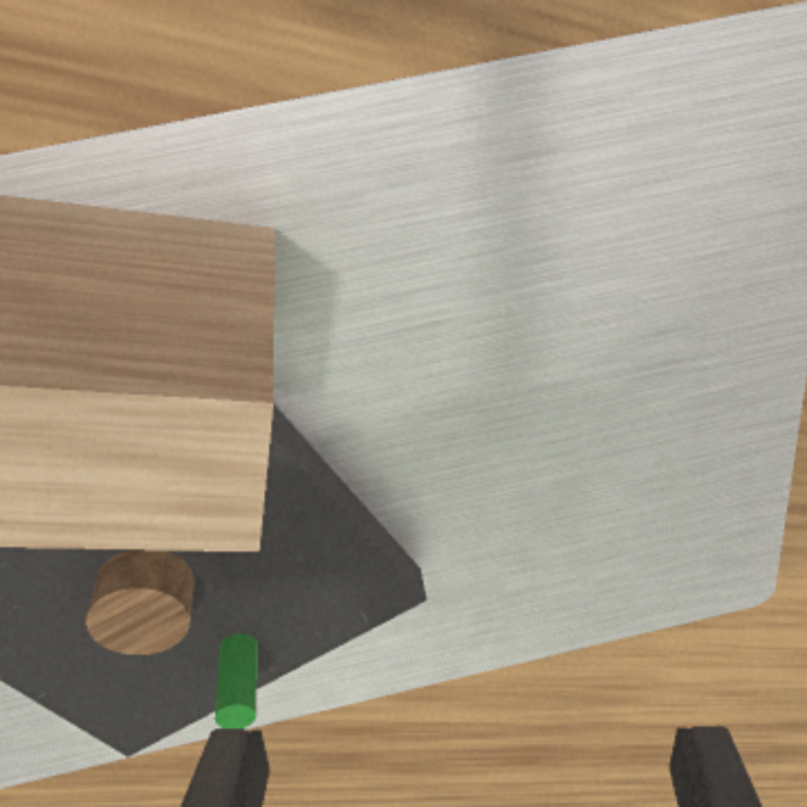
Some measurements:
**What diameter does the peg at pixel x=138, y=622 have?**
approx. 28 mm

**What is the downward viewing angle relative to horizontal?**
approx. 55 deg

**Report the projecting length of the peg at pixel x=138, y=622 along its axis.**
approx. 16 mm

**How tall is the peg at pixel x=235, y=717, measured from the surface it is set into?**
approx. 27 mm

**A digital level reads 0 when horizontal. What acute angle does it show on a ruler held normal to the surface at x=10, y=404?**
approx. 90 deg

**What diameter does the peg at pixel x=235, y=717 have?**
approx. 12 mm

